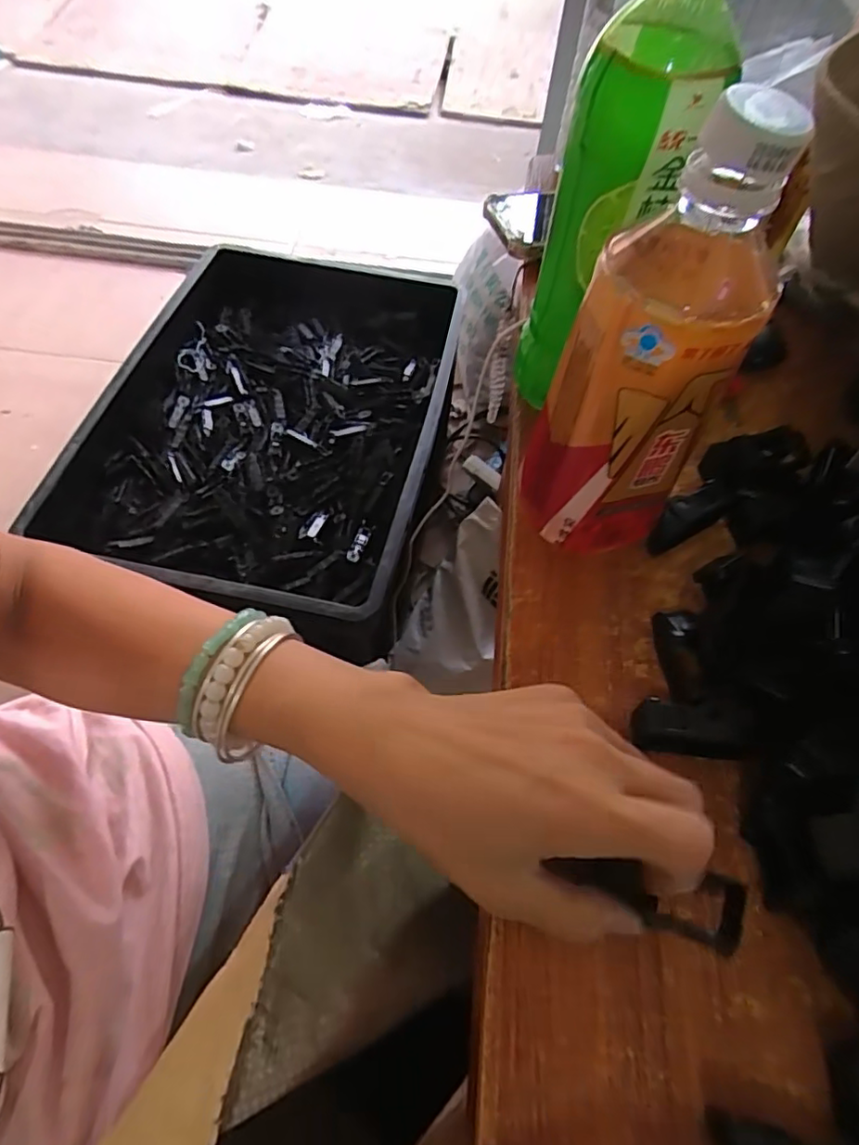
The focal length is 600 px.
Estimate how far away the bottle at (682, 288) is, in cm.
24.6
